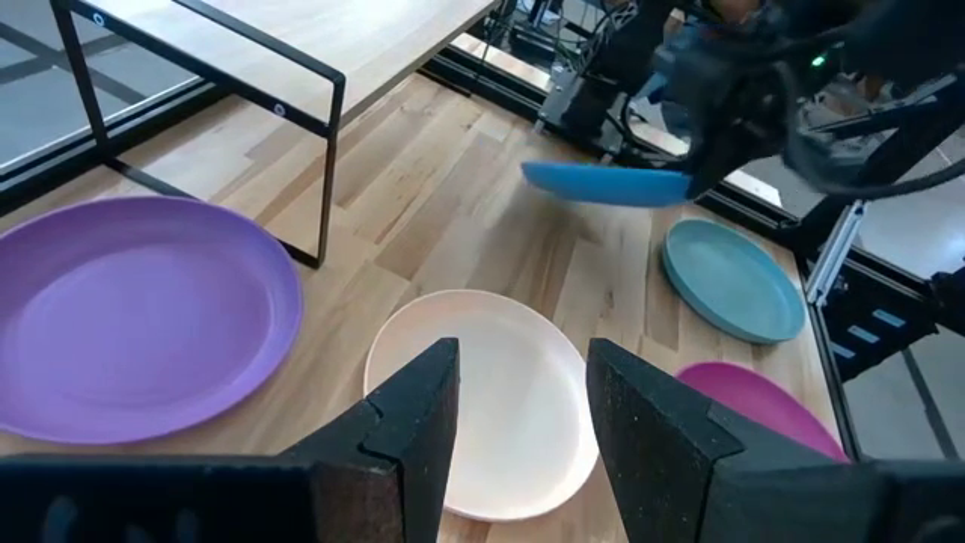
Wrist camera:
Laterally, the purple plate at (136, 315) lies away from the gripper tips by 25.2 centimeters left.
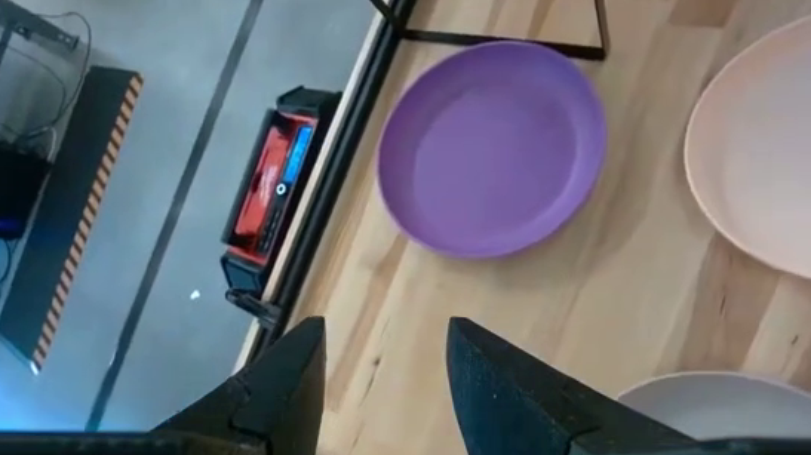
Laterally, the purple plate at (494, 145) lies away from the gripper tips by 12.0 centimeters right.
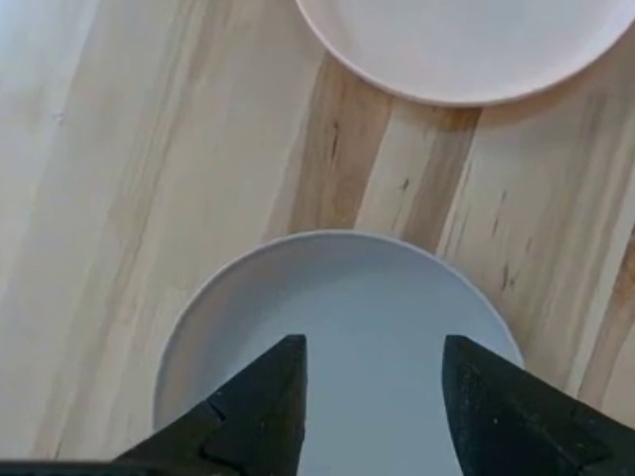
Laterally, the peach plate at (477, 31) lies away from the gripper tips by 6.3 centimeters right.
